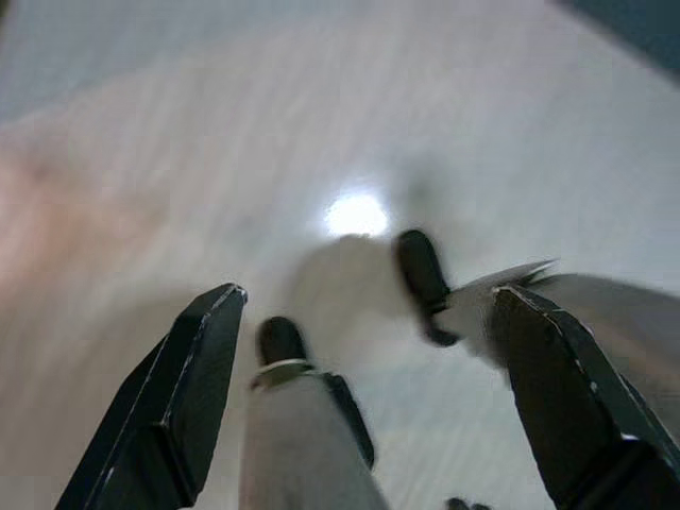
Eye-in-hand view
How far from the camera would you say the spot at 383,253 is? 66.8cm
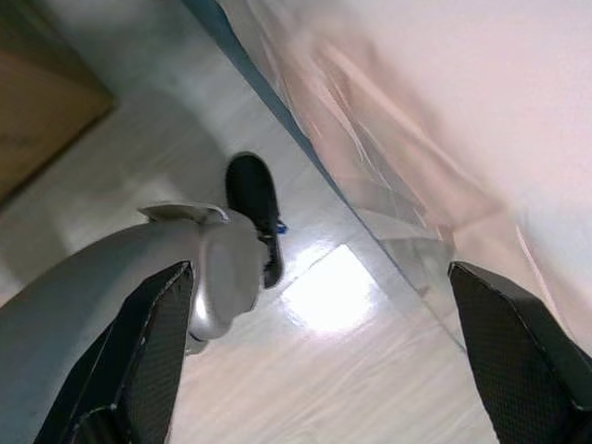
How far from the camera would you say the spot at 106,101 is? 59.6cm
